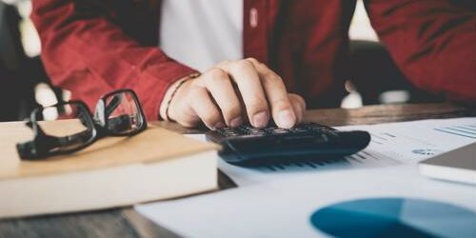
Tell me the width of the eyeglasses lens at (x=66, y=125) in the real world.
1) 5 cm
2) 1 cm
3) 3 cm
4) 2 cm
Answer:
1
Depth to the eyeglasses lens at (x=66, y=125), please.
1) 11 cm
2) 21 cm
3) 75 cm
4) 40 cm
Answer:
3
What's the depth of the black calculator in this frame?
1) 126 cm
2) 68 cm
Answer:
2
